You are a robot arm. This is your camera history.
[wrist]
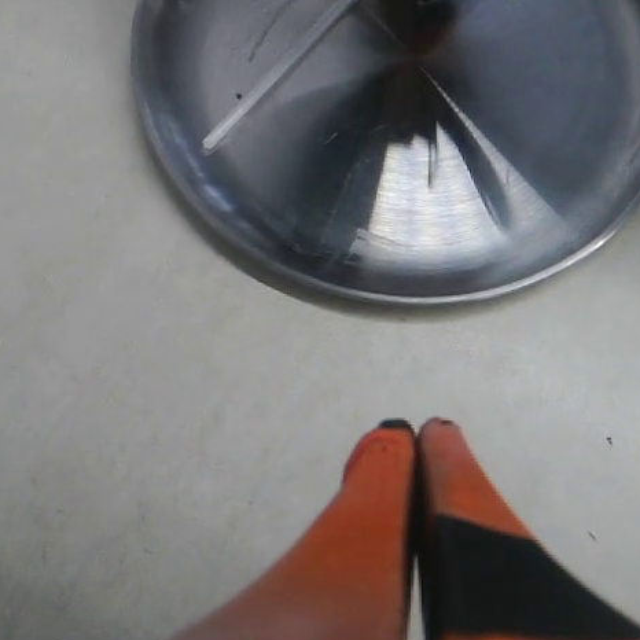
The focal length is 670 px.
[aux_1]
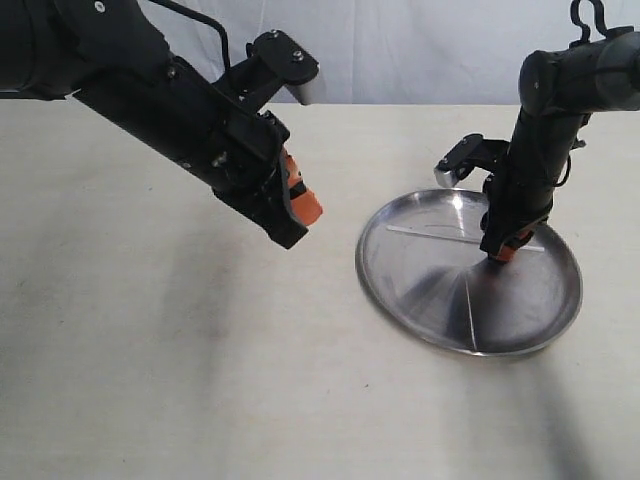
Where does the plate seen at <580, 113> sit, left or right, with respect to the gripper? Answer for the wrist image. Right, as far as I can tell.
